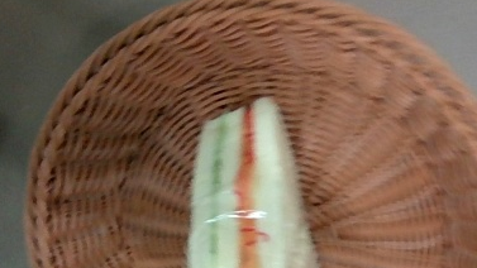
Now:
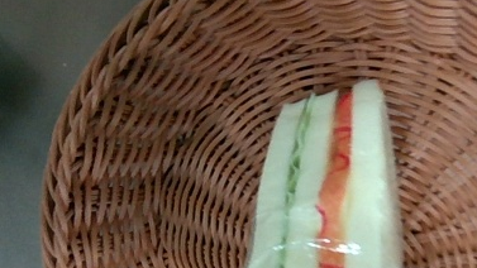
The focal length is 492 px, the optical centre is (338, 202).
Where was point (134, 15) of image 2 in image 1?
[85, 68]
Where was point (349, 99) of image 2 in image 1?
[251, 112]
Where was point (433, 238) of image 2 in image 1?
[330, 207]
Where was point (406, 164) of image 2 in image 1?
[303, 155]
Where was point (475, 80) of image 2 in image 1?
[345, 88]
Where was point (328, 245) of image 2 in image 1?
[244, 214]
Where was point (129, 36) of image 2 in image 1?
[82, 83]
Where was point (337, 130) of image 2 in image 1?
[245, 136]
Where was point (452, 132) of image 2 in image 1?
[332, 127]
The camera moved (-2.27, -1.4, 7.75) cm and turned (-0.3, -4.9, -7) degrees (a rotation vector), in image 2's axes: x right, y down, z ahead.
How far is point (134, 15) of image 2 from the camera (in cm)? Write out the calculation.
Match in image 1: (85, 68)
Lens distortion: small
With the camera's turn undone = (85, 68) rotated by (0.3, 4.9, 7) degrees = (153, 44)
Parallax in y = 44 - 15 = 29 px
Pixels from centre = 44 - 202 = -158 px
Depth = (focal length * move down - pixels from centre * move ahead) / parallax = (492 * (-1.4) - (-158) * 7.75) / 29 = (-688.8 - (-1224.5)) / 29 = 535.7 / 29 = 18.5 cm
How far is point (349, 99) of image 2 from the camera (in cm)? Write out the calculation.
Match in image 1: (251, 112)
Lens distortion: small
With the camera's turn undone = (251, 112) rotated by (0.3, 4.9, 7) degrees = (305, 103)
Parallax in x = 305 - 349 = -44 px
Pixels from centre = 305 - 338 = -33 px
Depth = (focal length * move right - pixels from centre * move ahead) / parallax = (492 * (-2.27) - (-33) * 7.75) / (-44) = (-1116.84 - (-255.75)) / (-44) = -861.09 / (-44) = 19.6 cm
